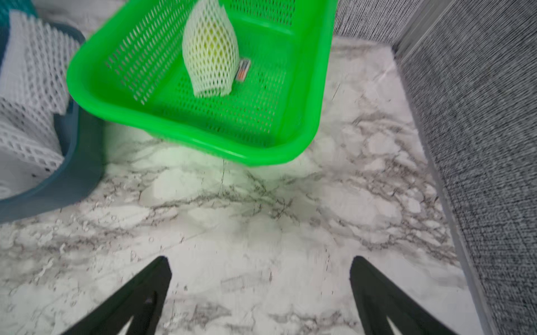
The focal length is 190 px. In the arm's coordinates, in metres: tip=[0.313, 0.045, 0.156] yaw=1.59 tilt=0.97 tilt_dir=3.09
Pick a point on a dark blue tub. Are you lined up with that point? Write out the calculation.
Dark blue tub: pixel (72, 179)
Spot straight below the gripper: (248, 272)
Error right in the image ≈ -0.190 m
Error up in the image ≈ 0.076 m
Image right, in the arm's axes = (cos(yaw), sin(yaw)) = (cos(1.59), sin(1.59)) = (-0.019, 1.000)
Image up, in the arm's axes = (-sin(yaw), cos(yaw)) = (-1.000, -0.019)
Move = error right × image right + error up × image up = -0.190 × (-0.019, 1.000) + 0.076 × (-1.000, -0.019) = (-0.072, -0.191) m
New position = tip + move = (0.313, 0.045) + (-0.072, -0.191) = (0.241, -0.146) m
Distance to move = √((-0.072)² + (-0.191)²) = 0.204 m
Lined up (within 0.02 m)? 0.204 ≥ 0.02, so no
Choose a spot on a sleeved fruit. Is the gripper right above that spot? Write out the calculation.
Sleeved fruit: pixel (210, 47)
Spot straight below the gripper: (248, 272)
Error right in the image ≈ -0.070 m
Error up in the image ≈ 0.258 m
Image right, in the arm's axes = (cos(yaw), sin(yaw)) = (cos(1.59), sin(1.59)) = (-0.019, 1.000)
Image up, in the arm's axes = (-sin(yaw), cos(yaw)) = (-1.000, -0.019)
Move = error right × image right + error up × image up = -0.070 × (-0.019, 1.000) + 0.258 × (-1.000, -0.019) = (-0.257, -0.075) m
New position = tip + move = (0.313, 0.045) + (-0.257, -0.075) = (0.056, -0.030) m
Distance to move = √((-0.257)² + (-0.075)²) = 0.268 m
Lined up (within 0.02 m)? 0.268 ≥ 0.02, so no
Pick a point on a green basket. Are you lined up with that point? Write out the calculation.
Green basket: pixel (203, 141)
Spot straight below the gripper: (248, 272)
Error right in the image ≈ -0.051 m
Error up in the image ≈ 0.100 m
Image right, in the arm's axes = (cos(yaw), sin(yaw)) = (cos(1.59), sin(1.59)) = (-0.019, 1.000)
Image up, in the arm's axes = (-sin(yaw), cos(yaw)) = (-1.000, -0.019)
Move = error right × image right + error up × image up = -0.051 × (-0.019, 1.000) + 0.100 × (-1.000, -0.019) = (-0.099, -0.053) m
New position = tip + move = (0.313, 0.045) + (-0.099, -0.053) = (0.214, -0.008) m
Distance to move = √((-0.099)² + (-0.053)²) = 0.112 m
Lined up (within 0.02 m)? 0.112 ≥ 0.02, so no
